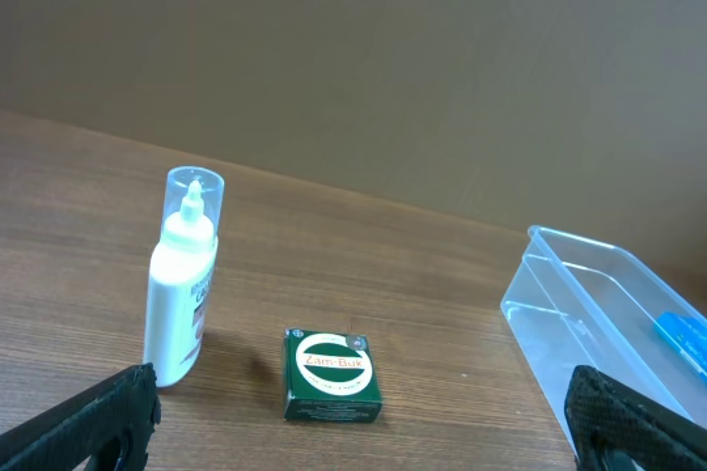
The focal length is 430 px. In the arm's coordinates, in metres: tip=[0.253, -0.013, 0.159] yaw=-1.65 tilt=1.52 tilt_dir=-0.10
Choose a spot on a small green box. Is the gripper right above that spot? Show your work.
Small green box: at (333, 374)
Spot straight below the gripper: below the picture
Error right in the picture ≈ 0.023 m
Error up in the picture ≈ 0.140 m
Picture right, in the arm's axes = (cos(yaw), sin(yaw)) = (cos(-1.65), sin(-1.65)) = (-0.079, -0.997)
Picture up, in the arm's axes = (-sin(yaw), cos(yaw)) = (0.997, -0.079)
Move = error right × picture right + error up × picture up = 0.023 × (-0.079, -0.997) + 0.140 × (0.997, -0.079) = (0.138, -0.034) m
Goal = tip + move = (0.253, -0.013) + (0.138, -0.034) = (0.391, -0.047) m
Distance to move = √(0.138² + (-0.034)²) = 0.142 m
Lined up (within 0.02 m)? 0.142 ≥ 0.02, so no
